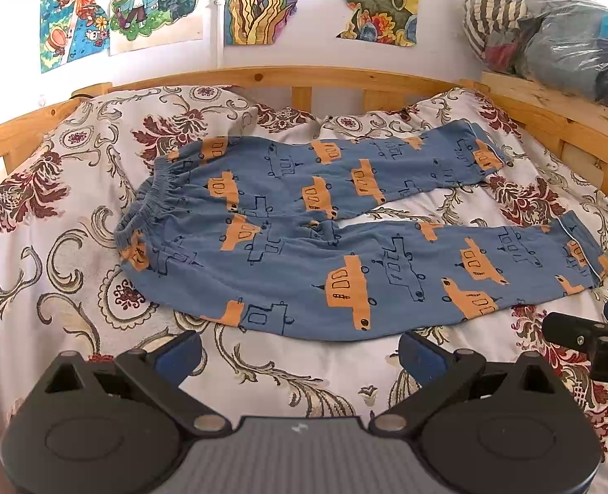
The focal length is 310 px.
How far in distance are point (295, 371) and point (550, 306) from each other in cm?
27.9

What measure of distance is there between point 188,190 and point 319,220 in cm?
18.4

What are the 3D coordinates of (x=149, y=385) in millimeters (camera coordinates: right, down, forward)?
(-41, 36, 68)

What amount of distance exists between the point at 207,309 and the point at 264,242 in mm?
117

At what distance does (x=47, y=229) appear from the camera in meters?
0.224

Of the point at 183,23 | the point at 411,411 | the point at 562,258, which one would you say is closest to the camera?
the point at 411,411

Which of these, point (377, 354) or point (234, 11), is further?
point (234, 11)

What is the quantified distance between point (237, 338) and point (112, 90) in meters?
0.720

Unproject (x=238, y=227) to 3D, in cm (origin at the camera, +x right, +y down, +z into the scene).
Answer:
(-7.9, -2.4, 36.4)

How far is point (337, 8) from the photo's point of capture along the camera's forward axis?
62.9 centimetres

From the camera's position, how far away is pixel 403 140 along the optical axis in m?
0.554

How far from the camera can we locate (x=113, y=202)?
0.306 meters

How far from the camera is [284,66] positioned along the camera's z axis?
2.130ft

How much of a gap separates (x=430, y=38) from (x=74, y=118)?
921 millimetres

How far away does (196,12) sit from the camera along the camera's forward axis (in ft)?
1.880

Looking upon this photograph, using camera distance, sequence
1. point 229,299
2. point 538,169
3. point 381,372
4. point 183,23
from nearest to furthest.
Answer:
point 381,372
point 229,299
point 538,169
point 183,23

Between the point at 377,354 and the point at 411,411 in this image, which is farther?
the point at 377,354

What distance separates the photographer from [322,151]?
1.705 feet

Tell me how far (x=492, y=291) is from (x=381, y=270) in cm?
12.5

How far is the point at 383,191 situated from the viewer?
475mm

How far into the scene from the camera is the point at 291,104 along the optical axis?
0.705 metres

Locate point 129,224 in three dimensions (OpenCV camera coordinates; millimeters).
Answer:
(-184, -25, 287)

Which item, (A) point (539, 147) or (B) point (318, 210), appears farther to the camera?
(A) point (539, 147)
